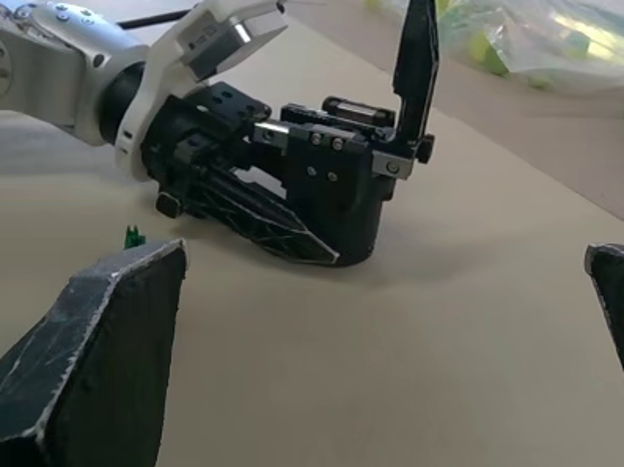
Out of the surface at (164, 274) and the surface at (422, 340), closest to the camera is the surface at (164, 274).
Out of the surface at (283, 445) and the surface at (277, 346), closest to the camera is the surface at (283, 445).
The distance from the camera to the surface at (167, 129) comes out to 29cm.
Measured from the camera, the surface at (14, 209) is 30cm away.
In camera coordinates, the surface at (356, 156) has a depth of 27cm.
The distance separating the surface at (283, 445) and the surface at (164, 274) is roughly 14cm.
